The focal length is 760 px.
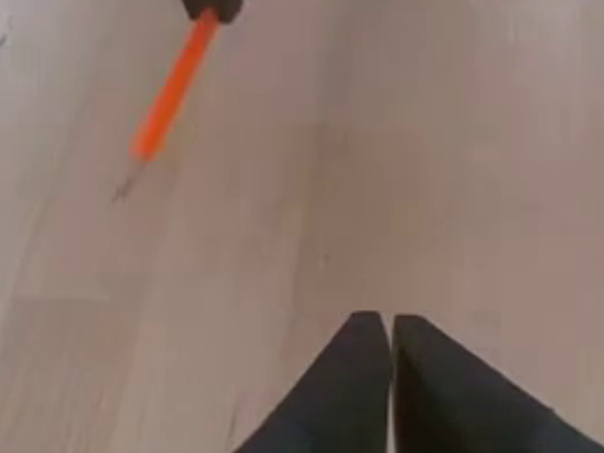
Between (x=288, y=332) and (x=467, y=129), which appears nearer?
(x=288, y=332)

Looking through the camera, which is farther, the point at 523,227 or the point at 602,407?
the point at 523,227

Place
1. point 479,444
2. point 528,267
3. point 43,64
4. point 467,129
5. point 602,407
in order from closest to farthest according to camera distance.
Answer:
point 479,444, point 602,407, point 528,267, point 467,129, point 43,64

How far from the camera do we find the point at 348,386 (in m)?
0.082

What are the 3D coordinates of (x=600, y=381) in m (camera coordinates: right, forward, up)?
(0.084, 0.210, -0.043)

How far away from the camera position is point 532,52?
0.909ft

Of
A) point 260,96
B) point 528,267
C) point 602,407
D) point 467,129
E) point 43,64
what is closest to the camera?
point 602,407

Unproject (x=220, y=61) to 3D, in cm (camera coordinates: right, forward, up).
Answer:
(-3.1, 29.7, 6.4)

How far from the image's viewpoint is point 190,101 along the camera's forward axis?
0.288m

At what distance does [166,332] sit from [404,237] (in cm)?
8.1

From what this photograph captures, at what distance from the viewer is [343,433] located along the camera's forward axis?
0.234ft

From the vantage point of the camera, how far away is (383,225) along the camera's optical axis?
247 millimetres

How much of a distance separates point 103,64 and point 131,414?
148 mm

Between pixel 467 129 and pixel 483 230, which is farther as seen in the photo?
pixel 467 129

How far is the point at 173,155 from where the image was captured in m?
0.275

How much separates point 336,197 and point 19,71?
0.148 m

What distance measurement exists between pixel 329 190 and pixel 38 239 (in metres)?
0.102

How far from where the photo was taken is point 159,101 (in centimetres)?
28.4

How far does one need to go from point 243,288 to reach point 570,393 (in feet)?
0.336

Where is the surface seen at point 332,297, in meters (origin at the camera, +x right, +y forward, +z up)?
(0.010, 0.236, -0.022)

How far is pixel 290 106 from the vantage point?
0.280 metres

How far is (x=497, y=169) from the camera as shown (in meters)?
0.252

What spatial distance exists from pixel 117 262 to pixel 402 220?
3.75 inches
